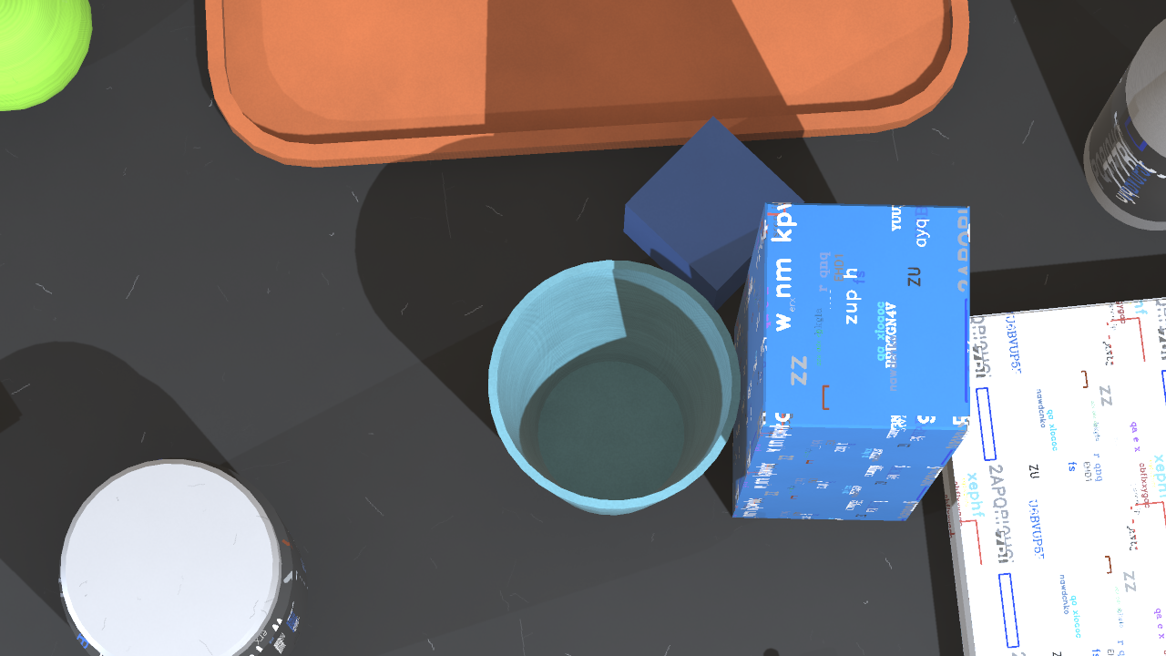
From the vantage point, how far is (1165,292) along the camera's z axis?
4.233 ft

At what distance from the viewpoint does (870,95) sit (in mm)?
1301

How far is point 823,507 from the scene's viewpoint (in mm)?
1243

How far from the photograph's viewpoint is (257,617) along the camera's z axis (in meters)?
1.17

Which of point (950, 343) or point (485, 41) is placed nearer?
point (950, 343)

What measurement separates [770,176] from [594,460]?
12.5 cm

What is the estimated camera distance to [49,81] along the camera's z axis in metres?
1.26

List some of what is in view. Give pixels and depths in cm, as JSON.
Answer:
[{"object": "cup", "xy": [614, 385], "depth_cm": 127.9}, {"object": "box", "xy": [851, 360], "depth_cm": 106.9}]

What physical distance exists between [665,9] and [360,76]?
0.391 ft

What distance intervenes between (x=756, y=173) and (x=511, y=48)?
0.12m

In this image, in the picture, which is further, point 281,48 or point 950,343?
point 281,48

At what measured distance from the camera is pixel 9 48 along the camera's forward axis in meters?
1.25

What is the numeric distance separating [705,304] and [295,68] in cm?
21.7

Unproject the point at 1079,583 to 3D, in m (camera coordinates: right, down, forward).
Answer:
(0.179, 0.092, 1.234)

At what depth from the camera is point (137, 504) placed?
3.863 feet

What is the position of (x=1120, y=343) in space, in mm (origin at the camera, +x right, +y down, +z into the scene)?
(197, 5, 1251)

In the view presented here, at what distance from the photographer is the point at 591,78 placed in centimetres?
130.2
